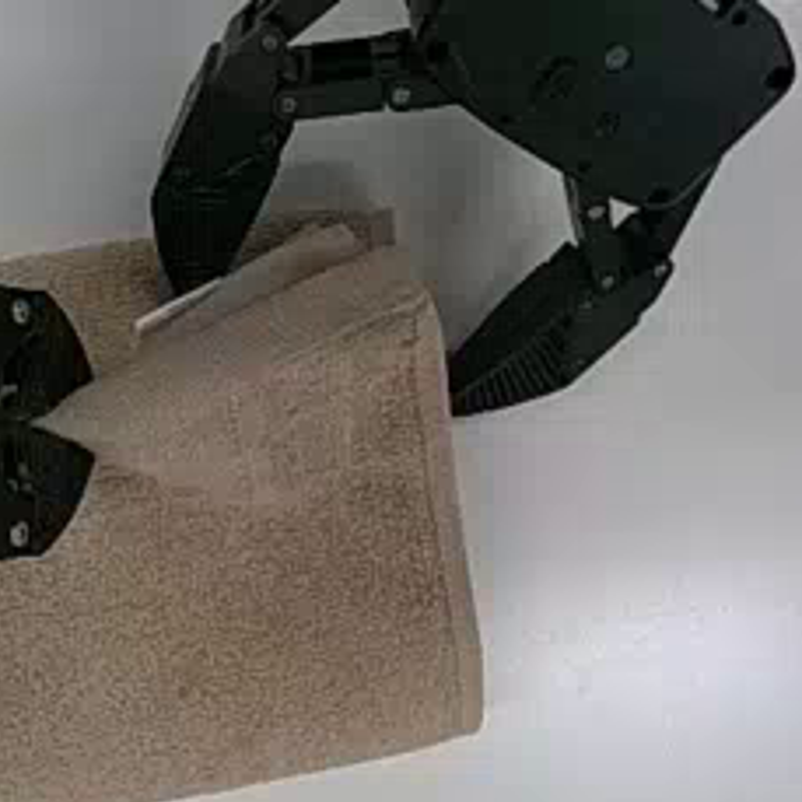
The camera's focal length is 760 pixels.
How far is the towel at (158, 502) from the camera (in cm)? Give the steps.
Actual size ~ 18.9 cm
Opposite edges: (117, 241), (204, 791)
Size in pixels = sqrt((204 - 117)**2 + (791 - 241)**2) = 557 px
Distance = focal length * actual size / size in pixels = 760 * 18.9 / 557 = 25.8 cm
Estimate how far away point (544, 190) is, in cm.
28.1
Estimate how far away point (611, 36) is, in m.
0.17
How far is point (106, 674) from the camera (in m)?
0.24
